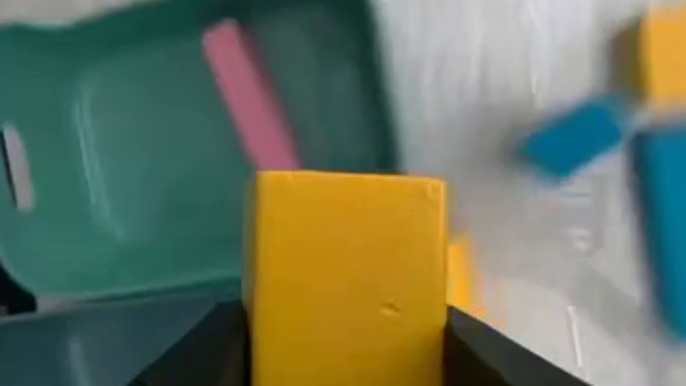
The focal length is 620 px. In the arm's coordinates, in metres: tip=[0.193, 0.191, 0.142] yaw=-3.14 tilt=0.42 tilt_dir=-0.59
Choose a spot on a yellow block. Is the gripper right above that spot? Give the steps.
Yellow block: at (343, 354)
Spot straight below the gripper: (343, 328)
Offset right in the image ≈ 0.005 m
Offset up in the image ≈ 0.002 m
Image right, in the arm's axes = (cos(yaw), sin(yaw)) = (cos(-3.14), sin(-3.14)) = (-1.000, -0.002)
Image up, in the arm's axes = (-sin(yaw), cos(yaw)) = (0.002, -1.000)
Move = offset right × image right + offset up × image up = 0.005 × (-1.000, -0.002) + 0.002 × (0.002, -1.000) = (-0.005, -0.002) m
New position = tip + move = (0.193, 0.191) + (-0.005, -0.002) = (0.188, 0.189) m
Length of the move = √((-0.005)² + (-0.002)²) = 0.005 m
Lined up (within 0.02 m)? 0.005 < 0.02, so yes
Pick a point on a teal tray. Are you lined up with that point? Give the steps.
Teal tray: at (116, 147)
Spot straight below the gripper: (343, 328)
Offset right in the image ≈ -0.142 m
Offset up in the image ≈ 0.030 m
Image right, in the arm's axes = (cos(yaw), sin(yaw)) = (cos(-3.14), sin(-3.14)) = (-1.000, -0.002)
Image up, in the arm's axes = (-sin(yaw), cos(yaw)) = (0.002, -1.000)
Move = offset right × image right + offset up × image up = -0.142 × (-1.000, -0.002) + 0.030 × (0.002, -1.000) = (0.142, -0.030) m
New position = tip + move = (0.193, 0.191) + (0.142, -0.030) = (0.335, 0.161) m
Length of the move = √(0.142² + (-0.030)²) = 0.145 m
Lined up (within 0.02 m)? 0.145 ≥ 0.02, so no
